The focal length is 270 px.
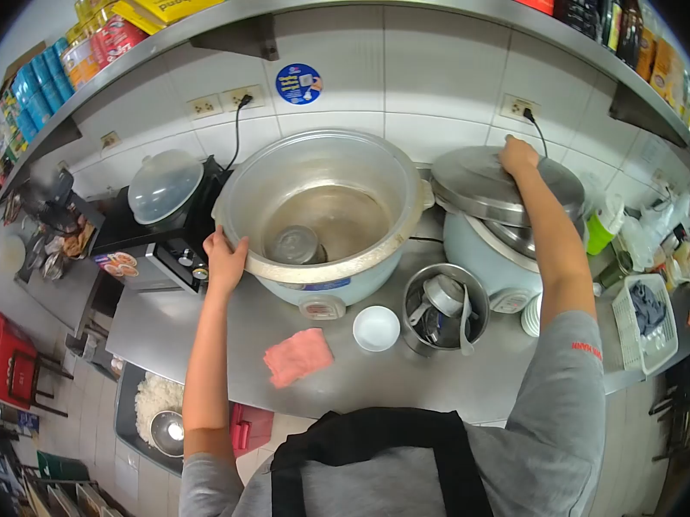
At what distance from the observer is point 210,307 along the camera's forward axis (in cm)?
35.6

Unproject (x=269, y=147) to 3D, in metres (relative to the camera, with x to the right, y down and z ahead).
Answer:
(-0.188, -0.281, 0.609)

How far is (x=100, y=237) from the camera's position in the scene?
1072mm

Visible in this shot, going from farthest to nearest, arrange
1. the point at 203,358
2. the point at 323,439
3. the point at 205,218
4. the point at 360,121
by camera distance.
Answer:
the point at 360,121 > the point at 205,218 > the point at 203,358 > the point at 323,439

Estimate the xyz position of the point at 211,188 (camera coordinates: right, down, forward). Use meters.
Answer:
(-0.353, -0.189, 0.624)

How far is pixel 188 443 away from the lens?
25.7cm

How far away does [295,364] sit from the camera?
566mm

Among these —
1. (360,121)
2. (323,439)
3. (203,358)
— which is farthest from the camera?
(360,121)

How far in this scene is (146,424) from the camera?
24.05 inches

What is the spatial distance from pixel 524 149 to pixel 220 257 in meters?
0.595

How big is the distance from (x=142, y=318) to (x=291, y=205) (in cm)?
63.8

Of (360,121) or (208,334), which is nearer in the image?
(208,334)

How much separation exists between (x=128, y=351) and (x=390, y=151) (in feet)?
3.419

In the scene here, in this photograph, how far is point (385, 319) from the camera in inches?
23.37

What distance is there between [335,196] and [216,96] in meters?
0.461

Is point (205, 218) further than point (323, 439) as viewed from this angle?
Yes

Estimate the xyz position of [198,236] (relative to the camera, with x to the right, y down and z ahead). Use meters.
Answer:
(-0.354, -0.056, 0.572)

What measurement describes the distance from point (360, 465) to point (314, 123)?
0.747 metres

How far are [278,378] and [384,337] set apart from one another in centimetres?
26.9

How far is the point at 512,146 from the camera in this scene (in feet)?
1.373

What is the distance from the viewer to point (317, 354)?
580 mm

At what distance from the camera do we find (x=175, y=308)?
71.4 centimetres
